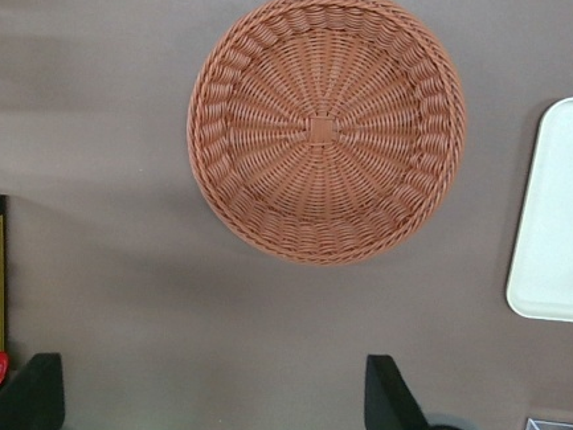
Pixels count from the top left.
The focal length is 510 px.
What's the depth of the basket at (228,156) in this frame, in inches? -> 23.2 in
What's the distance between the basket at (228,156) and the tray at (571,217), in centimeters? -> 40.8 cm
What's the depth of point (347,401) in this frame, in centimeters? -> 69.0 cm
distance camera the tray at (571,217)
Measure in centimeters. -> 61.9 cm
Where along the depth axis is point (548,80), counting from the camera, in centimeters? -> 58.1 cm
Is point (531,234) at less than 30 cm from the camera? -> no
